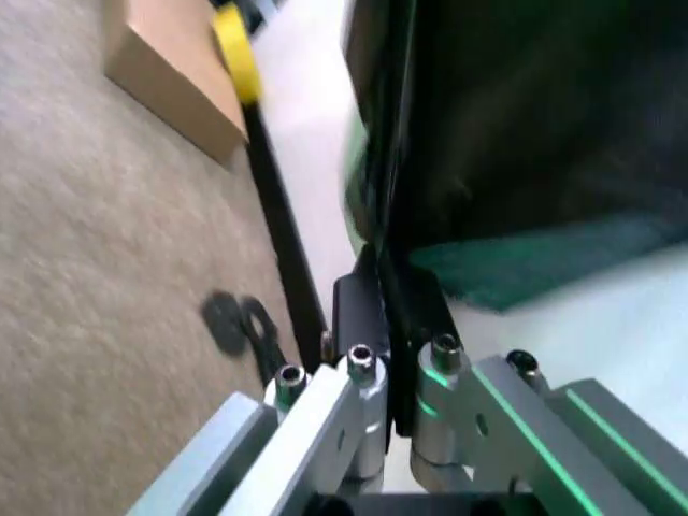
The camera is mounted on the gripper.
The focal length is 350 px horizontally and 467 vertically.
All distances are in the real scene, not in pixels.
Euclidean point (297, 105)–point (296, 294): 237 millimetres
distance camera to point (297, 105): 570 millimetres
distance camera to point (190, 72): 409 millimetres
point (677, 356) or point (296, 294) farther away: point (296, 294)
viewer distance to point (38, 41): 312 millimetres
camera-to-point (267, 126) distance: 603 millimetres
